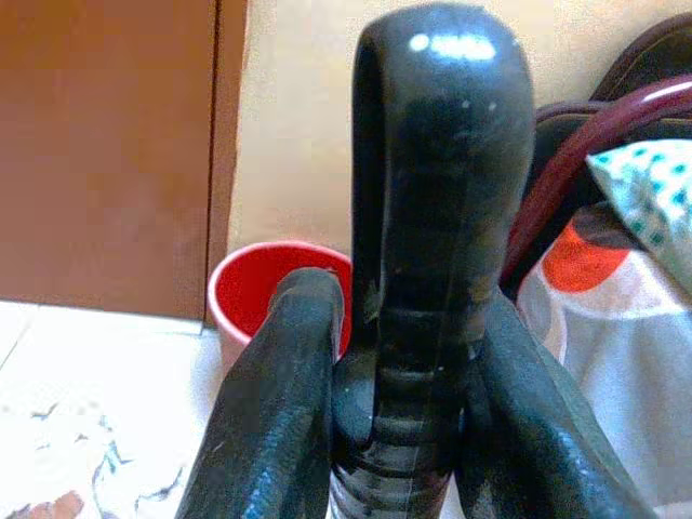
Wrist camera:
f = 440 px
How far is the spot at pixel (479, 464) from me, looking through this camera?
6.4 cm

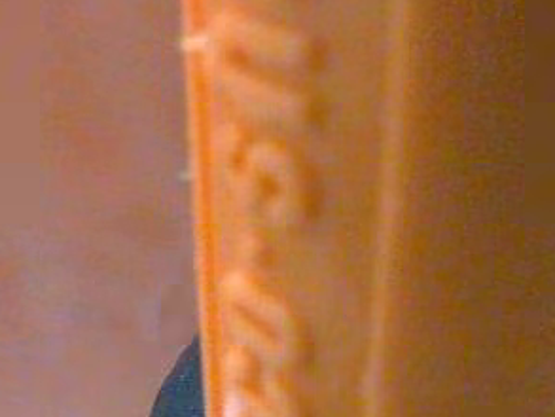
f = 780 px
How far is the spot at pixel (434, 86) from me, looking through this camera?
4.4 cm

